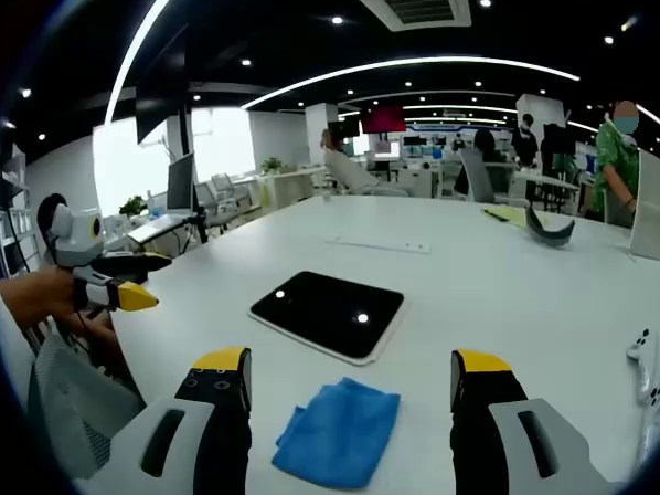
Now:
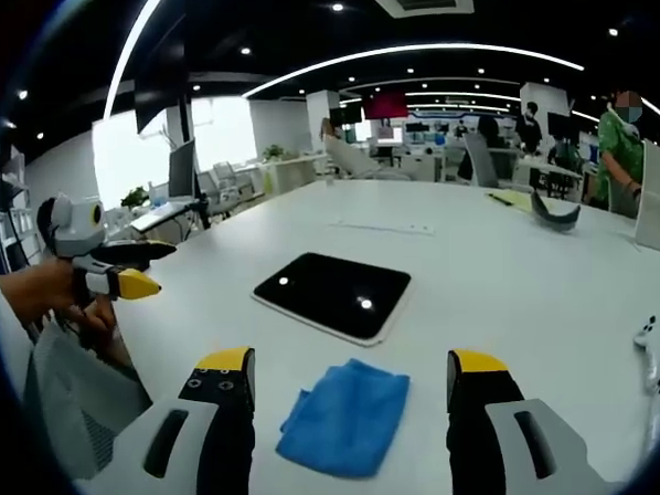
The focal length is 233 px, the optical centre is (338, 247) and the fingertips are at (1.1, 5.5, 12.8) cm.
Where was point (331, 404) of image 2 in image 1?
[325, 421]
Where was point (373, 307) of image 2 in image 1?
[369, 322]
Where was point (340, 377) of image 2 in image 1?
[333, 395]
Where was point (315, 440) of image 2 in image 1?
[309, 454]
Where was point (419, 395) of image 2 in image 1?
[411, 412]
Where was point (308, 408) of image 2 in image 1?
[303, 423]
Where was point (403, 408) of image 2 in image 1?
[393, 425]
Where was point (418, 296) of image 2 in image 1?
[412, 314]
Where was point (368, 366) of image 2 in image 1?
[360, 385]
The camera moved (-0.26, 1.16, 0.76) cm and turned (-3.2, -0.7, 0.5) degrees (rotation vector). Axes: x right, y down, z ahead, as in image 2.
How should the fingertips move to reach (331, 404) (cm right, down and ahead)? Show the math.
Match in image 1: (325, 421)
Lens distortion: too large to triangulate
Depth by eye: about 17.6 cm
Right of the camera: about -0.7 cm
Down from the camera: about 14.2 cm
Offset = (right, down, depth) - fingertips = (-0.7, 14.2, 17.6) - (1.1, 5.5, 12.8) = (-1.8, 8.7, 4.8) cm
Would the fingertips close on that exact spot? no
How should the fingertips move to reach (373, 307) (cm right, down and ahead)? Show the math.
Match in image 1: (369, 322)
Lens distortion: small
With the camera's turn undone = (369, 322) rotated by (3.2, 0.7, -0.5) degrees = (372, 308)
Disparity in x = 372 - 373 = -1 px, too small to triangulate
Depth by eye: about 31.4 cm
Right of the camera: about 4.8 cm
Down from the camera: about 8.3 cm
Offset = (right, down, depth) - fingertips = (4.8, 8.3, 31.4) - (1.1, 5.5, 12.8) = (3.7, 2.8, 18.6) cm
Would the fingertips close on that exact spot? no
